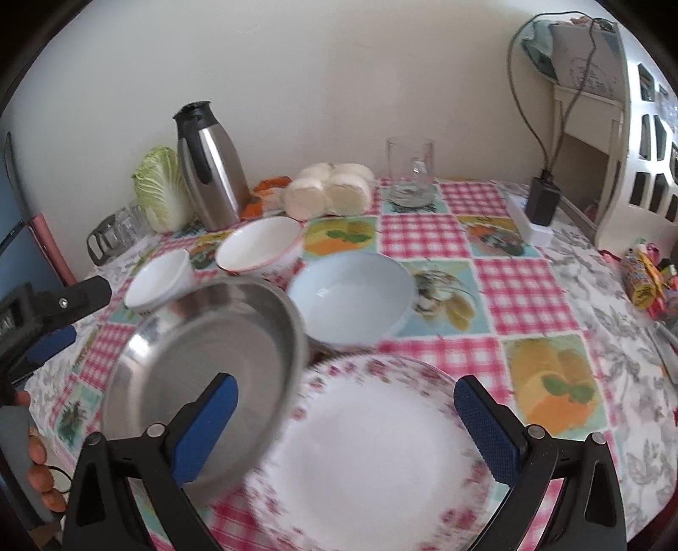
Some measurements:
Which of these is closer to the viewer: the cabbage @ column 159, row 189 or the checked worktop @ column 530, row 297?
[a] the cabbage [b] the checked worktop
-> b
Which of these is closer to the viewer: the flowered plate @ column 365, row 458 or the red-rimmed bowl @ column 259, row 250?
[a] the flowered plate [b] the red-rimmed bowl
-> a
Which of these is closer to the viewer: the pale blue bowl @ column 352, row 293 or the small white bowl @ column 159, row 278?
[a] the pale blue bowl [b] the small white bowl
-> a
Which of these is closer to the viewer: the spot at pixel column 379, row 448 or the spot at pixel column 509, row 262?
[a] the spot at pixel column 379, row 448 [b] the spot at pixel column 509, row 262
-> a
